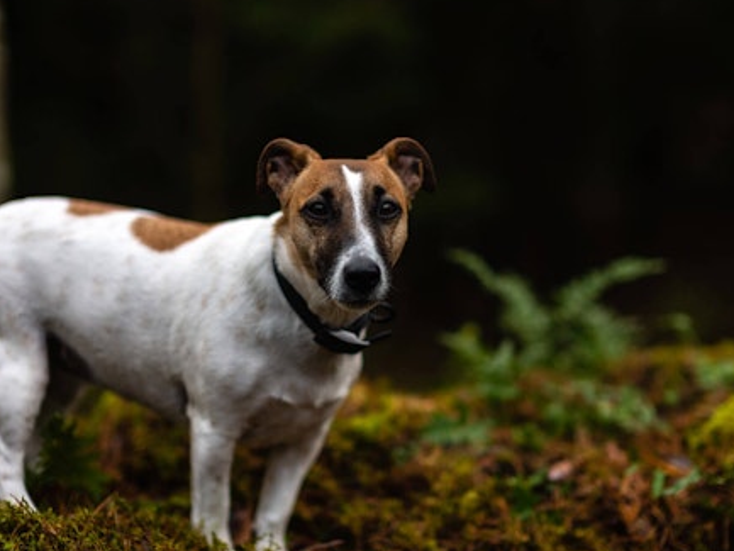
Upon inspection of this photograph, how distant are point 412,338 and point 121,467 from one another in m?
8.93

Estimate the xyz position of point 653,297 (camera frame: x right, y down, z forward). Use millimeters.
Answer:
(4532, 349, 14620)

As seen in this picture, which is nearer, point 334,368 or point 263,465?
point 334,368

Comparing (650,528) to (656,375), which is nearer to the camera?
(650,528)

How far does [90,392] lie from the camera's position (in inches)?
223

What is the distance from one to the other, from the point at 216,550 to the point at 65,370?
4.09 feet

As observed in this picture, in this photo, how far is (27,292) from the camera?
4.10 meters

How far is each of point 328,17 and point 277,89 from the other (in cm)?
115

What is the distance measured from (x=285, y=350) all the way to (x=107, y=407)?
6.83ft

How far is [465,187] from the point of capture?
43.0 feet

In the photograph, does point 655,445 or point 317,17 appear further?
point 317,17

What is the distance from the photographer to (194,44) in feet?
39.0

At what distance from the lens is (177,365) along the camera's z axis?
412 centimetres

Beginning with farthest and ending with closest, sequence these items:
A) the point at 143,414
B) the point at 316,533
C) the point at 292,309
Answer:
the point at 143,414 → the point at 316,533 → the point at 292,309

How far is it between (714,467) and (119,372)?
288 centimetres

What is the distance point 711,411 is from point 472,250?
8882 mm

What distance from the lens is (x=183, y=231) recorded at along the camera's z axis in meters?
4.41

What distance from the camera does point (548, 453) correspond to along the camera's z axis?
5.14 meters

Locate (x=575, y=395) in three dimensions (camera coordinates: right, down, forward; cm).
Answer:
(131, 76, 584)

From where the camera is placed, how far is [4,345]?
404 cm

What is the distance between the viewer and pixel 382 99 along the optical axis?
12669 millimetres

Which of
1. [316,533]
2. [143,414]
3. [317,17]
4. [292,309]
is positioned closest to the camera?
[292,309]

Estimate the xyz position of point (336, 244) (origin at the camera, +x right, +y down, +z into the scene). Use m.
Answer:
(-0.12, -0.12, 3.55)
